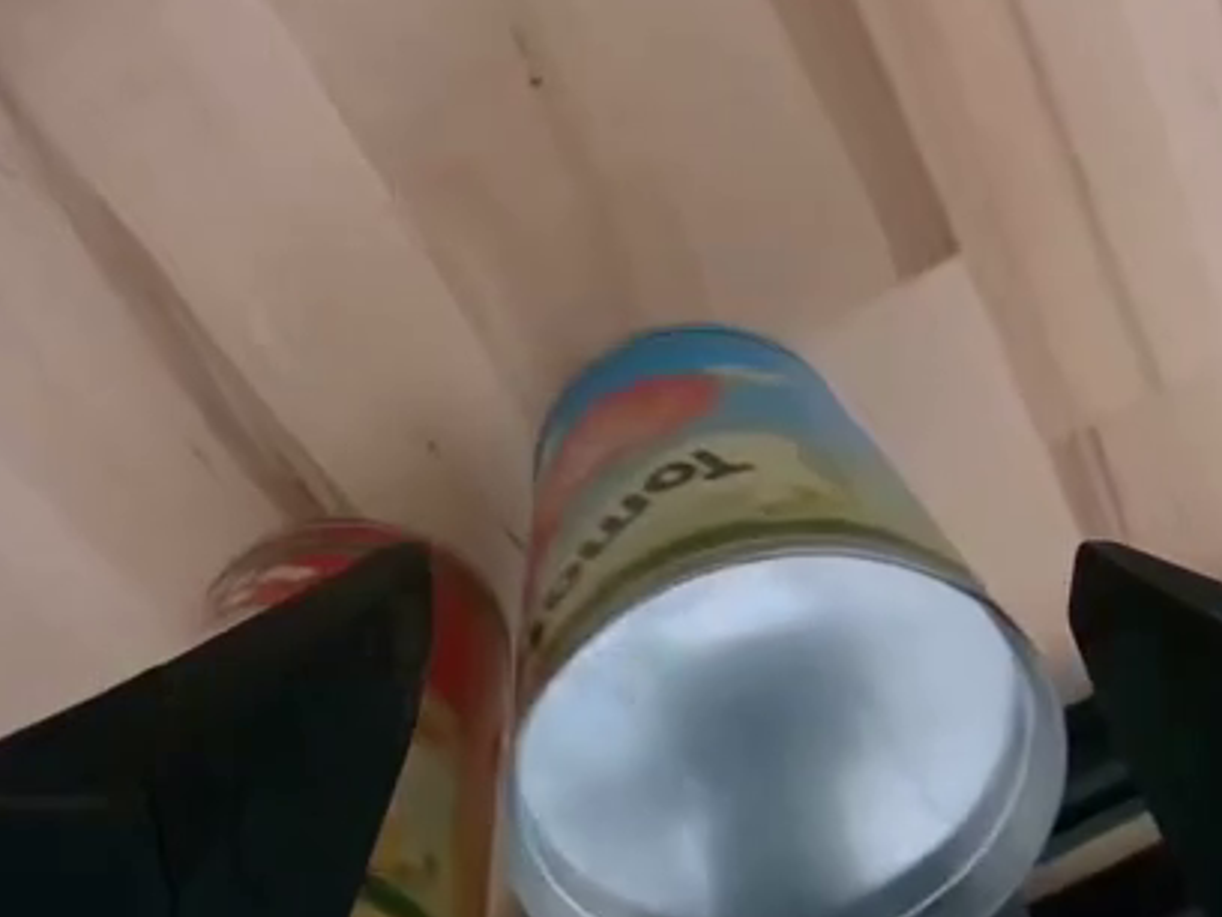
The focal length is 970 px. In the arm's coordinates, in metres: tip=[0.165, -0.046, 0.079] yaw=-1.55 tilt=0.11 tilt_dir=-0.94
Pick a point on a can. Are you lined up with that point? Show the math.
Can: at (786, 762)
Spot straight below the gripper: (766, 568)
Offset right in the image: about 0.003 m
Offset up in the image: about -0.026 m
Image right, in the arm's axes = (cos(yaw), sin(yaw)) = (cos(-1.55), sin(-1.55)) = (0.021, -1.000)
Image up, in the arm's axes = (-sin(yaw), cos(yaw)) = (1.000, 0.021)
Move = offset right * image right + offset up * image up = 0.003 * (0.021, -1.000) + (-0.026) * (1.000, 0.021) = (-0.026, -0.004) m
Goal = tip + move = (0.165, -0.046) + (-0.026, -0.004) = (0.139, -0.050) m
Length of the move = sqrt((-0.026)^2 + (-0.004)^2) = 0.026 m
Lined up (within 0.02 m)? 0.026 >= 0.02, so no
